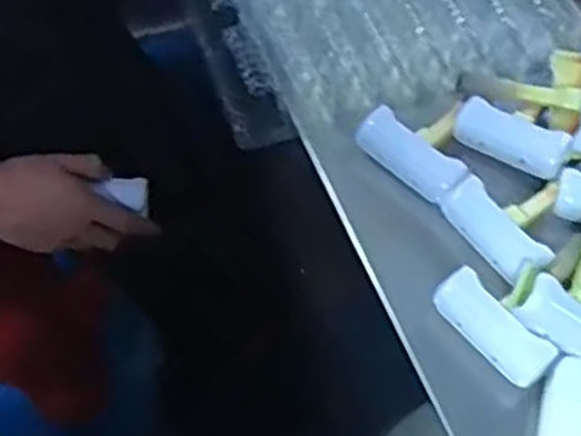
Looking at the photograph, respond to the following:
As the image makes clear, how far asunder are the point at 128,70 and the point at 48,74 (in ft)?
0.364

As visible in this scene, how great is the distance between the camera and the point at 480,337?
0.487m

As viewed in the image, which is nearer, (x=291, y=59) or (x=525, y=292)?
(x=525, y=292)

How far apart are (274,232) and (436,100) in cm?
61.8

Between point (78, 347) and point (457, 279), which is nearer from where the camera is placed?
point (457, 279)

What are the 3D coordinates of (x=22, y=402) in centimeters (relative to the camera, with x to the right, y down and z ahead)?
(-36.5, 25.2, 116.0)

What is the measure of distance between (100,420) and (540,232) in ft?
2.838

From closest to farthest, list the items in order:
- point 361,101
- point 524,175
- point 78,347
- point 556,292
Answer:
point 556,292, point 524,175, point 361,101, point 78,347

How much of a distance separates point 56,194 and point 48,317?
416mm

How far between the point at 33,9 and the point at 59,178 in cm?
18.3

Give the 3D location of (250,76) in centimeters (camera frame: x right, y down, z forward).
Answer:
(-2.6, -9.4, 56.2)

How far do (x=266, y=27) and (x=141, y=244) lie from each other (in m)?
0.561

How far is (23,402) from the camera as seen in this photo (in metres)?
1.161

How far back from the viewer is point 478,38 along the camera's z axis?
2.020 ft

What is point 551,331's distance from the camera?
0.471 meters

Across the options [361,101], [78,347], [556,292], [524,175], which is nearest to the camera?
[556,292]

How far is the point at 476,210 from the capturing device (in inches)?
20.85

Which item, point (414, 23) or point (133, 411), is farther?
point (133, 411)

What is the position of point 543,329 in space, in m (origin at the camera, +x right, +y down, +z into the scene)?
(0.145, 0.064, 0.471)

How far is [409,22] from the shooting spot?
24.42 inches

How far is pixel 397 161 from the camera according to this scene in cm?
54.3

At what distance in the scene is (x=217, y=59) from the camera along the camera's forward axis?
571 millimetres

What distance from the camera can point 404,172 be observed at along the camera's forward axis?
540 millimetres
